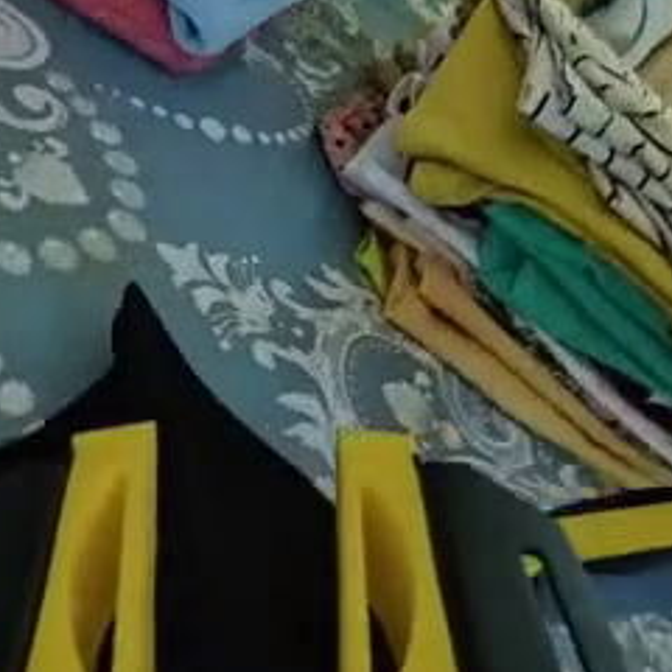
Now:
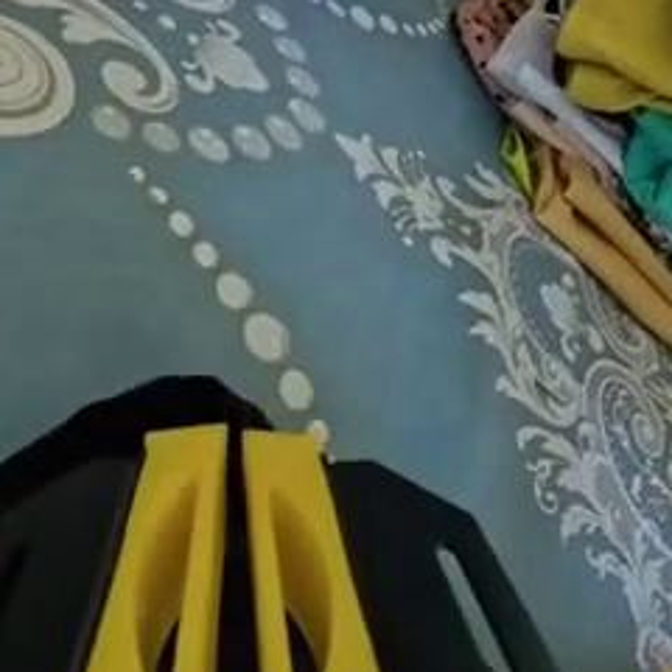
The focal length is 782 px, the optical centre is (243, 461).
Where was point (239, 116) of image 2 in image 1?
[50, 230]
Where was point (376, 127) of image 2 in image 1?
[206, 235]
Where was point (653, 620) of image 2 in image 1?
out of view
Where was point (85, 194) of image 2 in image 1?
out of view
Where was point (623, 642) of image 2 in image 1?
out of view
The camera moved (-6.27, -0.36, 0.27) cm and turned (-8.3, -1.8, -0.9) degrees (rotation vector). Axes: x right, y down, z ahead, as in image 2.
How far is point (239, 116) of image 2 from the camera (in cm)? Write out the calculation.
Match in image 1: (50, 230)
Lens distortion: too large to triangulate
Depth ≈ 27.8 cm
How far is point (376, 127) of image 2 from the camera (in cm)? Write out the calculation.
Match in image 1: (206, 235)
Lens distortion: too large to triangulate
Depth ≈ 32.9 cm
